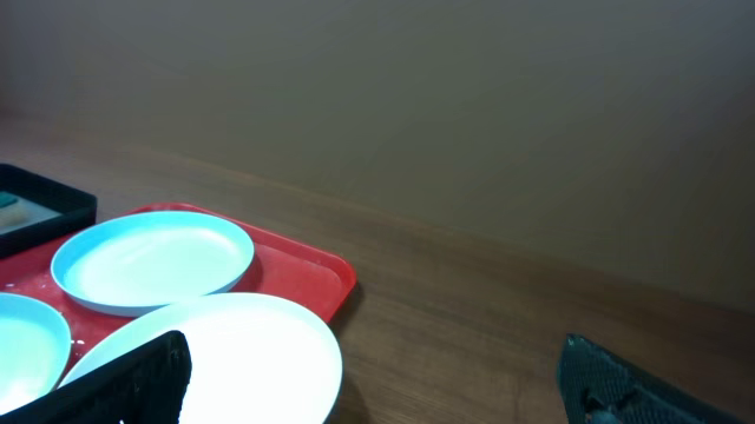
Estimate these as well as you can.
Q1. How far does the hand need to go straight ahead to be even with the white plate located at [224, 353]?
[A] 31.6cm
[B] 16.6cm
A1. [B] 16.6cm

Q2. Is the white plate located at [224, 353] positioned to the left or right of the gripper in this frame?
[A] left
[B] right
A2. [A] left

